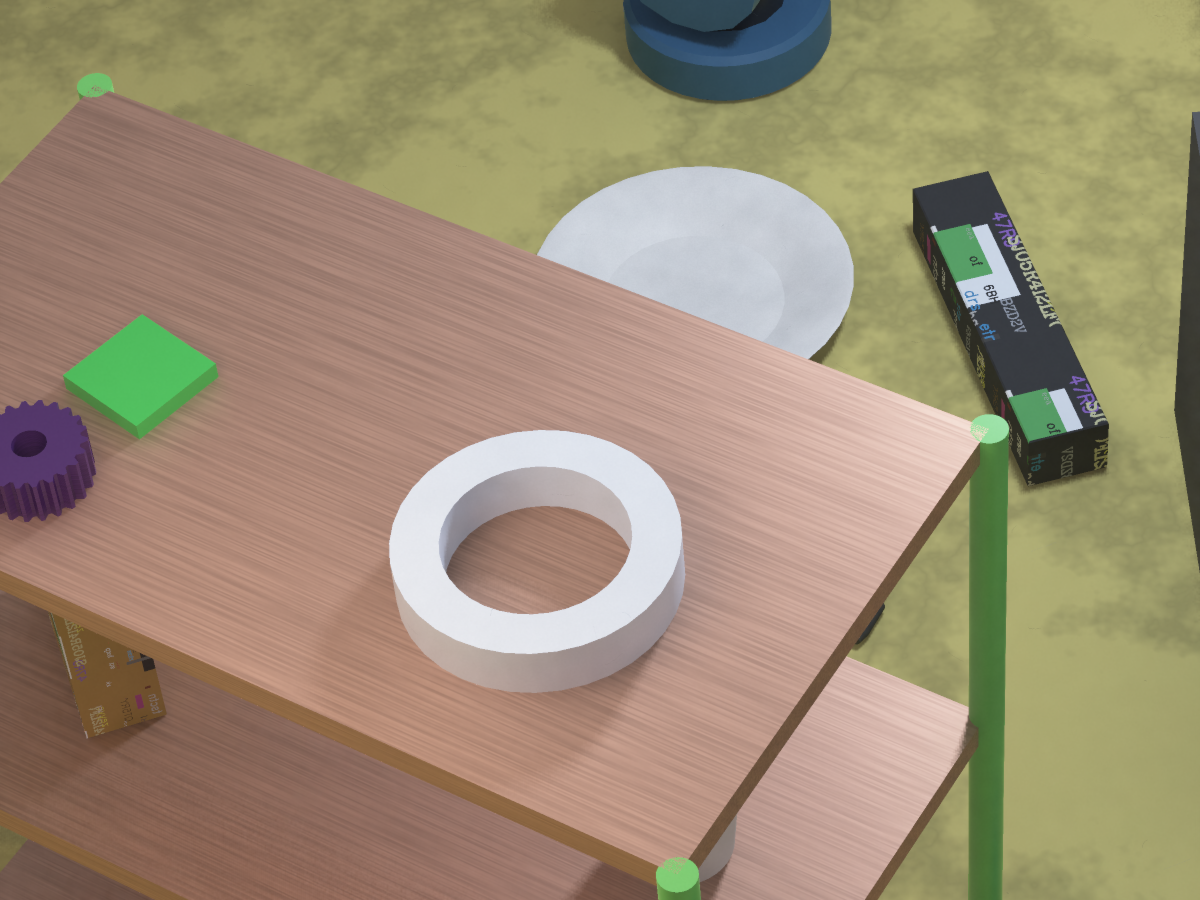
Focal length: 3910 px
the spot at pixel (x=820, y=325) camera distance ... 2.14 m
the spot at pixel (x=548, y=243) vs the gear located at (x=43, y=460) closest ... the gear located at (x=43, y=460)
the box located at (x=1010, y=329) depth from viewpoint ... 2.10 m
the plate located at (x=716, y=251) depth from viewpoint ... 2.20 m
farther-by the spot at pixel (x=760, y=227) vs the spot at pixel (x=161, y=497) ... 0.62 m
